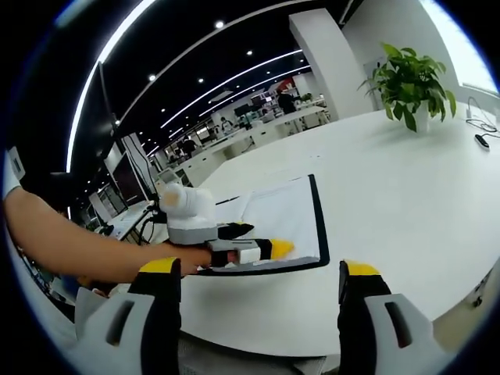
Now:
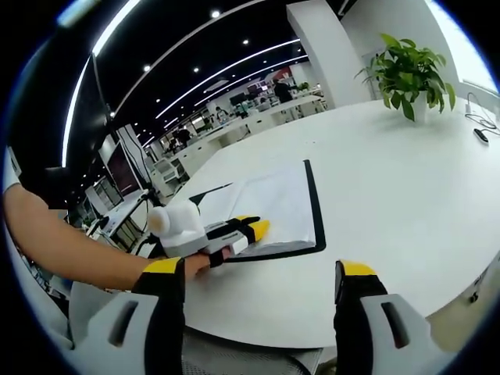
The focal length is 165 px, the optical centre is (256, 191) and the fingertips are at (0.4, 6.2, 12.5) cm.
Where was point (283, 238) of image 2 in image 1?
[289, 254]
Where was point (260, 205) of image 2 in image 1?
[266, 220]
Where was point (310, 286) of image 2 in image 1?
[315, 300]
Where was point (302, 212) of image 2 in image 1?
[307, 227]
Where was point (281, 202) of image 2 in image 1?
[287, 218]
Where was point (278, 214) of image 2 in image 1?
[284, 230]
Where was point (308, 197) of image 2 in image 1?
[312, 212]
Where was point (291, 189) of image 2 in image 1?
[295, 204]
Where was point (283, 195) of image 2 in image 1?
[288, 210]
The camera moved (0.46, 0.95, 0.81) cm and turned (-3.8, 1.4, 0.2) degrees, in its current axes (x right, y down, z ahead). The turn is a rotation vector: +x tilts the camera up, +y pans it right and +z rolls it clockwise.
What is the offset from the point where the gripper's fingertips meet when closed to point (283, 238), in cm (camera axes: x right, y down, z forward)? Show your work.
Same point in image 1: (289, 254)
Lens distortion: small
With the camera's turn undone = (289, 254) rotated by (3.8, -1.4, -0.2) degrees = (284, 241)
Shift in y = 241 - 238 = 3 px, too small to triangulate
Depth by eye ≈ 25.2 cm
Right of the camera ≈ 4.2 cm
Down from the camera ≈ 7.4 cm
From the fingertips = (right, down, depth) - fingertips = (4.2, 7.4, 25.2) - (0.4, 6.2, 12.5) = (3.8, 1.2, 12.7) cm
Is that point where the fingertips would close? no
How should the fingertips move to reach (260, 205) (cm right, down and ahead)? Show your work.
Same point in image 1: (266, 220)
Lens distortion: small
With the camera's turn undone = (266, 220) rotated by (3.8, -1.4, -0.2) degrees = (262, 209)
Shift in y = 209 - 205 = 4 px, too small to triangulate
Depth by eye ≈ 36.3 cm
Right of the camera = (x - centre x) * depth / focal length = (260 - 256) * 36.3 / 165 = 0.9 cm
Down from the camera = (y - centre y) * depth / focal length = (205 - 191) * 36.3 / 165 = 3.1 cm
From the fingertips = (right, down, depth) - fingertips = (0.9, 3.1, 36.3) - (0.4, 6.2, 12.5) = (0.5, -3.1, 23.8) cm
Is that point where the fingertips would close? no
